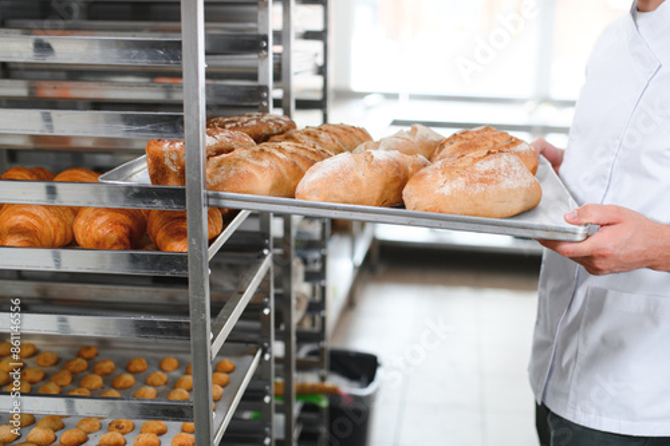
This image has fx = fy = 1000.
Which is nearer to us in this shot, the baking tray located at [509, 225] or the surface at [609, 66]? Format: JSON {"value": "baking tray located at [509, 225]"}
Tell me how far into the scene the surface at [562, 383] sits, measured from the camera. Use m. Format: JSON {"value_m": 1.55}
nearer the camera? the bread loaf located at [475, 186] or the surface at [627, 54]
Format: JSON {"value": "bread loaf located at [475, 186]"}
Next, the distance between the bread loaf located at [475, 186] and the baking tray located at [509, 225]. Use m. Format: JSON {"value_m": 0.09}
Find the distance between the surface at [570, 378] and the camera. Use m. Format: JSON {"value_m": 1.53}
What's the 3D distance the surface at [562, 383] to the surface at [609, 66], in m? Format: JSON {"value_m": 0.50}
